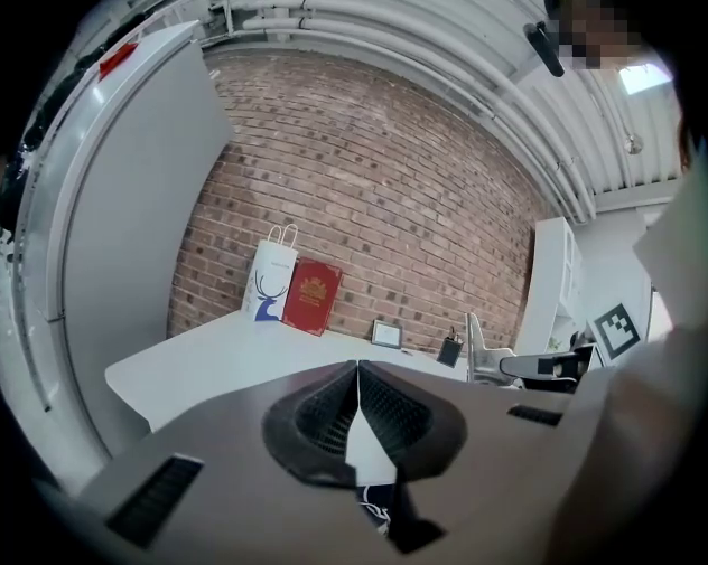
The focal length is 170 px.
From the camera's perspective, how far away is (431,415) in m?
0.050

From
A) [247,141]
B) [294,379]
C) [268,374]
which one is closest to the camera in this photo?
[294,379]

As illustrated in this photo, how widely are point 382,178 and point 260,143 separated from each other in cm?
62.6

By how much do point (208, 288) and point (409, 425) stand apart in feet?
2.853

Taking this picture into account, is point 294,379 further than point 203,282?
No

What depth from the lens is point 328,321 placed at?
2.376 ft

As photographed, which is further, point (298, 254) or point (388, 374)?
point (298, 254)

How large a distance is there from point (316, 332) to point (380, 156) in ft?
2.868

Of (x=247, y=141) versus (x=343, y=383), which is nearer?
(x=343, y=383)

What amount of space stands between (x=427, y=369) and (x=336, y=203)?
786 mm

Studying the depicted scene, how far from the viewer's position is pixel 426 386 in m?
0.070

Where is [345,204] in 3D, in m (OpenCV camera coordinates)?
(-0.037, -0.349, 0.708)

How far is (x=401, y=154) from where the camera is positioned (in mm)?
745

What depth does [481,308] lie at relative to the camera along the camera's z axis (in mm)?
892

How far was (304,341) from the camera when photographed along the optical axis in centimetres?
52.4

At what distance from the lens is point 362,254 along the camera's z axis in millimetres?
735

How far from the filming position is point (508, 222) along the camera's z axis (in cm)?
91.8

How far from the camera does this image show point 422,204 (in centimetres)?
77.9

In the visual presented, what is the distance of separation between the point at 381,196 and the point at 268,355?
0.768m

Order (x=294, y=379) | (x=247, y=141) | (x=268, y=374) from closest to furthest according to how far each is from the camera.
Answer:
(x=294, y=379) → (x=268, y=374) → (x=247, y=141)

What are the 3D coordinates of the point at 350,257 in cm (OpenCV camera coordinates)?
(-1.7, -10.7, 72.6)

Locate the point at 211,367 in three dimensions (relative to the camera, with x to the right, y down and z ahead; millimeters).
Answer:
(-267, 161, 242)

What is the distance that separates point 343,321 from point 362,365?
2.134 ft
